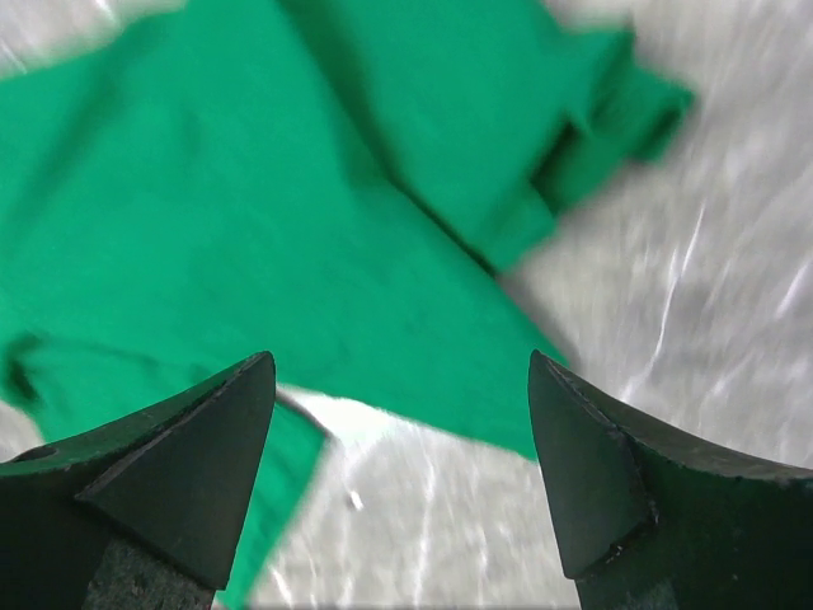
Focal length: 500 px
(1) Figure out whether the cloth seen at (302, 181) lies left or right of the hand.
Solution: left
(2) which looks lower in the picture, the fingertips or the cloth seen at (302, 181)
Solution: the fingertips
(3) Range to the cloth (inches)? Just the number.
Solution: 10.4
